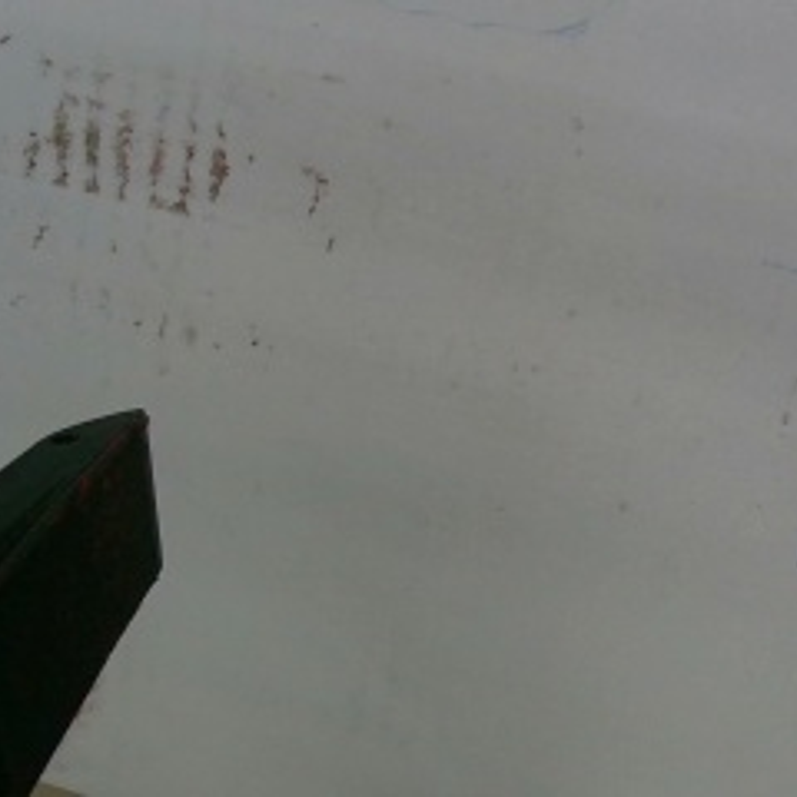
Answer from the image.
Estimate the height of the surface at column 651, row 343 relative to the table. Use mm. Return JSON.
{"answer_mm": 0}

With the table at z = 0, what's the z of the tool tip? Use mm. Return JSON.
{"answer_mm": 113}

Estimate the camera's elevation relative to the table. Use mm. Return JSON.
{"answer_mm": 223}

